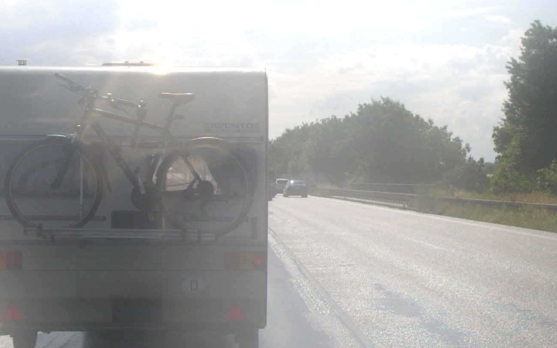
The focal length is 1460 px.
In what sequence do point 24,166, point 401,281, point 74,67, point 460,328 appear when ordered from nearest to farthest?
point 24,166 → point 74,67 → point 460,328 → point 401,281

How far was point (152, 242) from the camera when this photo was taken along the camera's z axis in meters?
10.2

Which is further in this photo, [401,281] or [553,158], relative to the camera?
[553,158]

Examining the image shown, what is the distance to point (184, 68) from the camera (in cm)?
1109

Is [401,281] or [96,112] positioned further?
[401,281]

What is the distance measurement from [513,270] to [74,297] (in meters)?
15.0

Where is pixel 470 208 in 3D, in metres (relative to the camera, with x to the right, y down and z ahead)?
(8.34, 1.49, 63.74)

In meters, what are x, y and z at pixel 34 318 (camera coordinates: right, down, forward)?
(-1.79, 1.05, 10.72)

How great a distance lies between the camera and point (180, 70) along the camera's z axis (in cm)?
1108

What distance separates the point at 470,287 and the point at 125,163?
35.2 feet

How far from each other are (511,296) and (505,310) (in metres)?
2.20

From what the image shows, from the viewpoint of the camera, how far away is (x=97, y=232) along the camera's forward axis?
1062 cm

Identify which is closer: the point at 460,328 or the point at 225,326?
the point at 225,326

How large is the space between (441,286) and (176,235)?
10.8m

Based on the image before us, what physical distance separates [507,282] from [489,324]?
5.86 meters

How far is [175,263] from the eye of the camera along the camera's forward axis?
10621 millimetres

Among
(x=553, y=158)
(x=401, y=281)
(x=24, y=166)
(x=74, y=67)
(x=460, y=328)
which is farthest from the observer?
(x=553, y=158)

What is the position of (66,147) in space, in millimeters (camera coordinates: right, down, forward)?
(-1524, -189, 10496)

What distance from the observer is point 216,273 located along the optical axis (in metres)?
10.7

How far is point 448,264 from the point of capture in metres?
26.2

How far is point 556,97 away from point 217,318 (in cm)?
5865

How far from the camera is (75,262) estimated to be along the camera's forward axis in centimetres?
1061

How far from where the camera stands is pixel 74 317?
10708 mm
